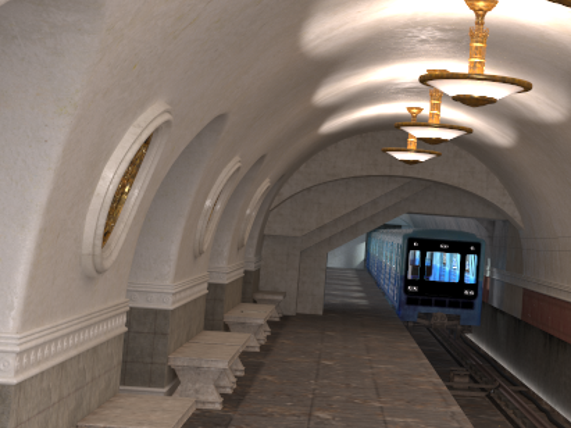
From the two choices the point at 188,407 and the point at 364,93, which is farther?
the point at 364,93

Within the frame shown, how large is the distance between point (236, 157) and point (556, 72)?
3732 millimetres

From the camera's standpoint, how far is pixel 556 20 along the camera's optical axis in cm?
1094

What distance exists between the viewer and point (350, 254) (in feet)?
207

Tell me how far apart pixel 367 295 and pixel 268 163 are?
1924 centimetres

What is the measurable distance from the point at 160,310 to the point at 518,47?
459 centimetres

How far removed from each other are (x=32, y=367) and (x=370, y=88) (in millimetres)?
10509

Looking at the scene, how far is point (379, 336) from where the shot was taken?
2265cm

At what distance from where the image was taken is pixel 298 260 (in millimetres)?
26777

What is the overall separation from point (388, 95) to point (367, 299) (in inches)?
679

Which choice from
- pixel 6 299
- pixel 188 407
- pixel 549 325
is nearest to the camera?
pixel 6 299

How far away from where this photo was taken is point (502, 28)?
39.3ft

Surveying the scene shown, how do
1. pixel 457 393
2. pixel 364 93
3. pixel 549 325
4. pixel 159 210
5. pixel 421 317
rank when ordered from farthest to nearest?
pixel 421 317, pixel 457 393, pixel 549 325, pixel 364 93, pixel 159 210

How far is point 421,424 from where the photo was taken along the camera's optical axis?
41.0 feet

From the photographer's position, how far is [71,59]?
19.8ft

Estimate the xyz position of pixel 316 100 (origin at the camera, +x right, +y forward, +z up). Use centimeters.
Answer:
(39, 1573, 145)

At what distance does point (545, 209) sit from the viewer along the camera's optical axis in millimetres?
21607

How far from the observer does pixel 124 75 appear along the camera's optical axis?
22.3 ft

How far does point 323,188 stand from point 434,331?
13.5m

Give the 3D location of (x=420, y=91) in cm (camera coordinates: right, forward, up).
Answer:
(197, 1790, 180)

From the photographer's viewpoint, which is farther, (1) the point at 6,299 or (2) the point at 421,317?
(2) the point at 421,317

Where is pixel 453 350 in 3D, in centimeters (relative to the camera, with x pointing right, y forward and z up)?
(437, 3201, -356)

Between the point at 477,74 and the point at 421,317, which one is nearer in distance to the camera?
the point at 477,74
